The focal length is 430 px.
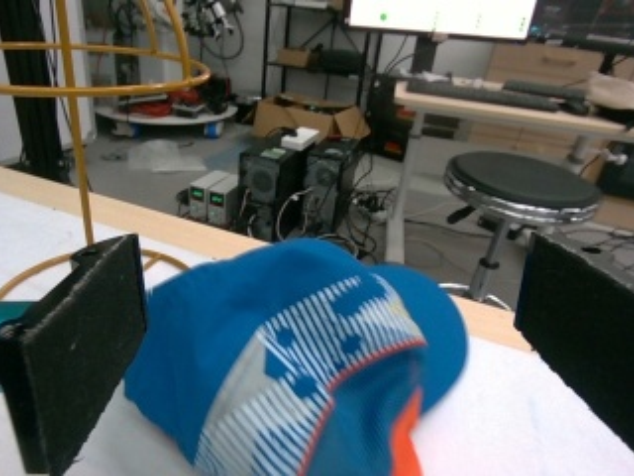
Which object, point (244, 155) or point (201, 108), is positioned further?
point (201, 108)

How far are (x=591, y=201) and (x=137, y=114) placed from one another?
2.531 meters

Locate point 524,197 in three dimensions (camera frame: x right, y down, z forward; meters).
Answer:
(0.411, -0.081, 0.889)

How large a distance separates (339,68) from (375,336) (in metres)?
2.862

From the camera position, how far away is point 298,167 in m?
1.676

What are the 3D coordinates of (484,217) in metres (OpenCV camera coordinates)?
(0.789, -0.099, 2.104)

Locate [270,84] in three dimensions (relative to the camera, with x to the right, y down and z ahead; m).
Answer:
(-0.364, -1.186, 3.303)

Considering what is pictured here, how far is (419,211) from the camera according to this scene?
2.186 m

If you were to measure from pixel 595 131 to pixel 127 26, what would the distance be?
2667mm

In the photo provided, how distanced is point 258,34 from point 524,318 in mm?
3439

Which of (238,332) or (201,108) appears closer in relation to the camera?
(238,332)

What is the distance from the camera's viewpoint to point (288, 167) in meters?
1.598

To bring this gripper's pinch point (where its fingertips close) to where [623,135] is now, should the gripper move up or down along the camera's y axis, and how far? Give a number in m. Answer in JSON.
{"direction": "up", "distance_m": 0.280}

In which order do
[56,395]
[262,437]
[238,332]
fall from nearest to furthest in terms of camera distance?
[56,395] → [262,437] → [238,332]

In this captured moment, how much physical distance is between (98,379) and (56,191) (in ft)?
1.770

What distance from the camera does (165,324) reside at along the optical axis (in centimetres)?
19.8

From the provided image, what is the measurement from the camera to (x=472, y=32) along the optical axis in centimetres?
146.3

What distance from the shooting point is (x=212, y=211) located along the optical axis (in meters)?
1.760

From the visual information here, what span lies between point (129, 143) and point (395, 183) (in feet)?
5.407

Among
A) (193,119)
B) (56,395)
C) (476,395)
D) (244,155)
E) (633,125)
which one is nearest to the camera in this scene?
(56,395)

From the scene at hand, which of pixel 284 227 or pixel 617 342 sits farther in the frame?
pixel 284 227

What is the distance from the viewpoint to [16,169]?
182.5 cm

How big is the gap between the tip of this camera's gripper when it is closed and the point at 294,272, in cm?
11.4

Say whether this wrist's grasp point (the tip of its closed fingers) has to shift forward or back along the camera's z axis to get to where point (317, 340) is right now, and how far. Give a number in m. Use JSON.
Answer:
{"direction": "forward", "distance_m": 0.106}

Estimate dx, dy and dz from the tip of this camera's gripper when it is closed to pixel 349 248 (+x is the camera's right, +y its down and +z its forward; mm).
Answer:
(127, 37, 1635)

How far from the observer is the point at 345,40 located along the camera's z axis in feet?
10.008

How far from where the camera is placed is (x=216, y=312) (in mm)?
198
